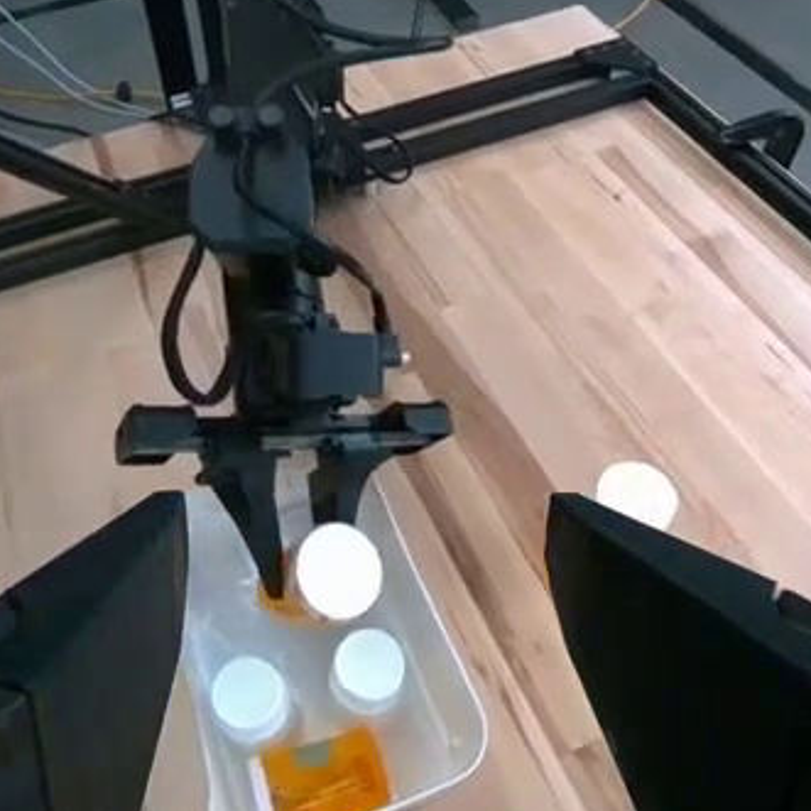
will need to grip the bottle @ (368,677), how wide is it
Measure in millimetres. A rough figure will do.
37mm

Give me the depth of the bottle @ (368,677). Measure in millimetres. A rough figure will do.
403mm

